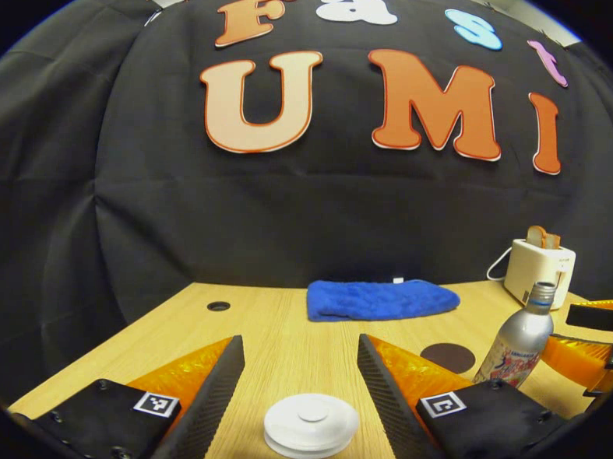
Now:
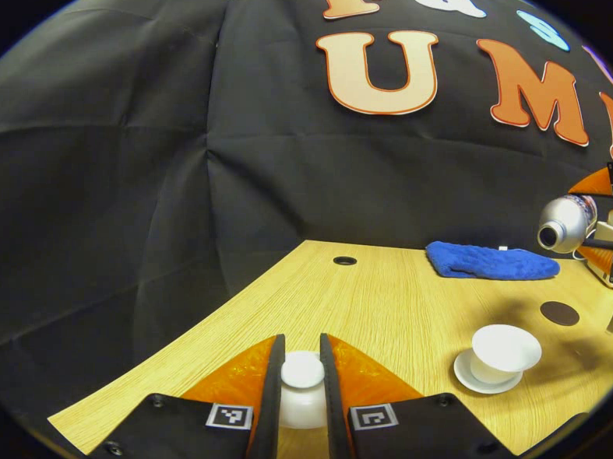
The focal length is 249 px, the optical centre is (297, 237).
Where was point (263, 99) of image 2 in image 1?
[145, 142]
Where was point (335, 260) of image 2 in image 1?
[209, 305]
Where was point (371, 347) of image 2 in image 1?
hidden
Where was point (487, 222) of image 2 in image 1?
[376, 256]
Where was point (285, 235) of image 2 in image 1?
[172, 278]
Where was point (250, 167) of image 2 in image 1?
[133, 212]
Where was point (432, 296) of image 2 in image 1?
[290, 345]
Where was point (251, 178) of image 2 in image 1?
[135, 222]
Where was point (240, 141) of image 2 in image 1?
[123, 185]
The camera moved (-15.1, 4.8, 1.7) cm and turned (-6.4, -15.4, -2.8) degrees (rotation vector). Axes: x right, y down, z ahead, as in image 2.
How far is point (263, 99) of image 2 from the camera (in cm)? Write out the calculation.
Match in image 1: (145, 142)
Lens distortion: too large to triangulate
Depth ~ 56.6 cm
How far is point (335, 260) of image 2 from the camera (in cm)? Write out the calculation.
Match in image 1: (209, 305)
Lens distortion: too large to triangulate
Depth ~ 57.8 cm
